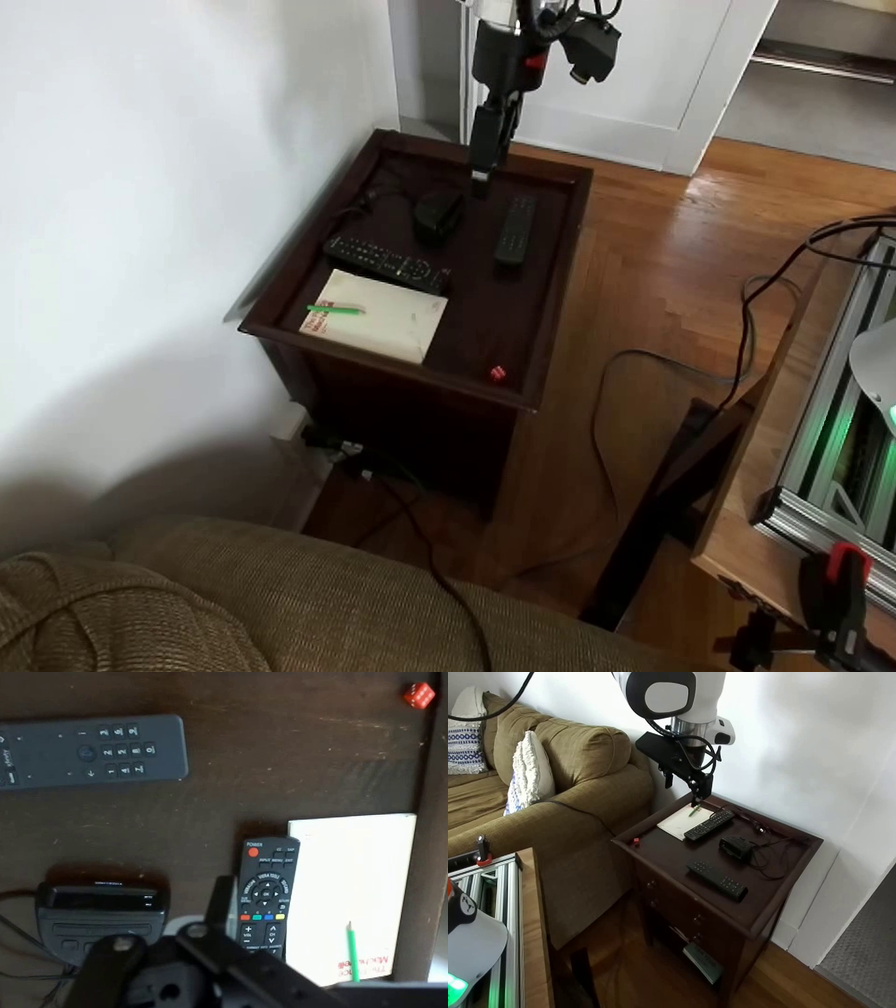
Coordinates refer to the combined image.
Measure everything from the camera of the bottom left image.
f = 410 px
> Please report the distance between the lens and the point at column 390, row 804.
Around 14 in.
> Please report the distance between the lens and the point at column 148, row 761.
Around 12 in.
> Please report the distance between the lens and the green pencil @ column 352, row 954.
Around 16 in.
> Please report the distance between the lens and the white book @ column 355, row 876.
Around 15 in.
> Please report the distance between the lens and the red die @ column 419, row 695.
Around 13 in.
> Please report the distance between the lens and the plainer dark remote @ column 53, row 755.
Around 11 in.
